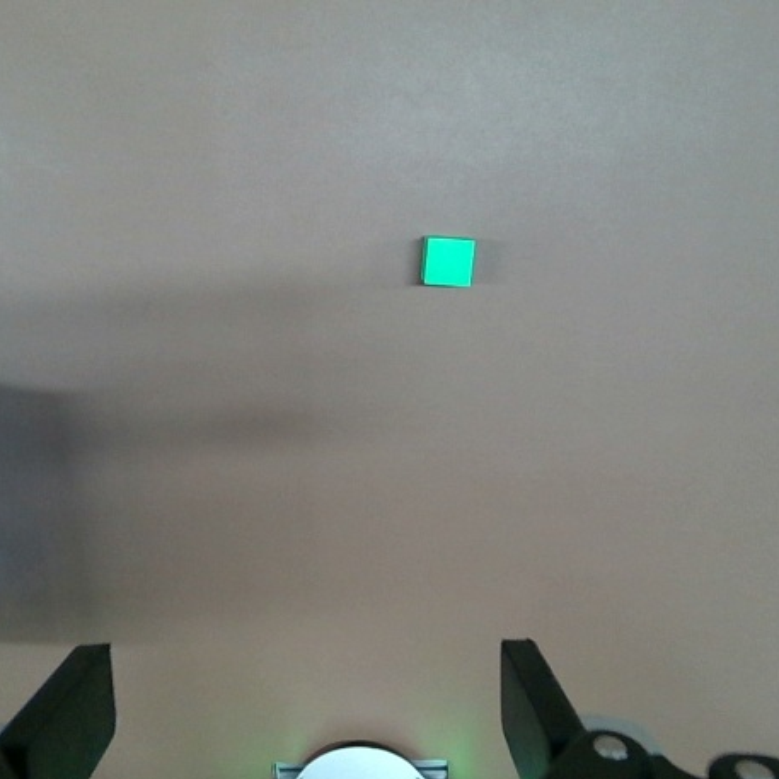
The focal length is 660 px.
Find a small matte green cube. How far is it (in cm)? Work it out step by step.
Position in the image: (447, 256)
Endpoints: (423, 260), (473, 263)
Size in the image = √((473 − 423)² + (263 − 260)²) = 50 px
Actual size ≈ 3.7 cm
Depth = focal length × actual size ÷ size in the image = 660 × 3.7 ÷ 50 = 48.8 cm
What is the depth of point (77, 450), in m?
0.592
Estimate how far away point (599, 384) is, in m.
0.556
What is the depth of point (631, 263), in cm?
52.2
